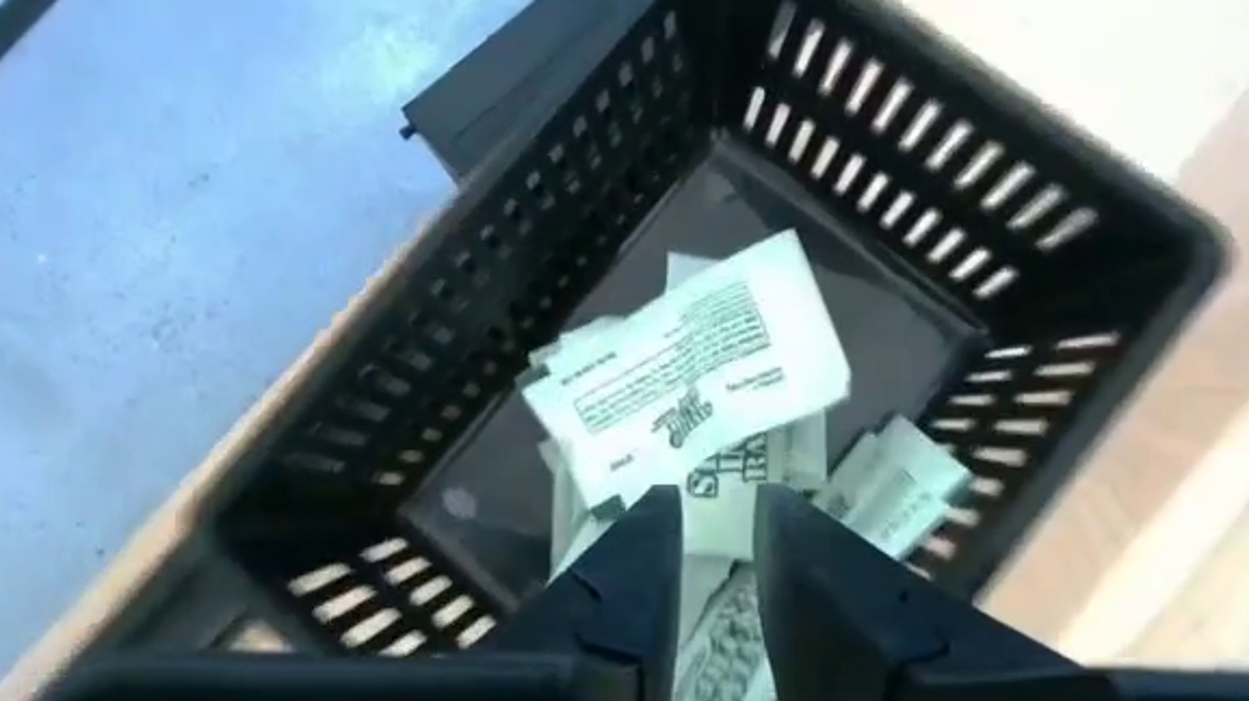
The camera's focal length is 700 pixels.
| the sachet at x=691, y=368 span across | 1.3 inches |
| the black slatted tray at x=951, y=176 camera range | 5.6 inches |
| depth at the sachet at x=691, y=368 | 5.6 inches |
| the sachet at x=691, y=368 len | 2.4 inches |
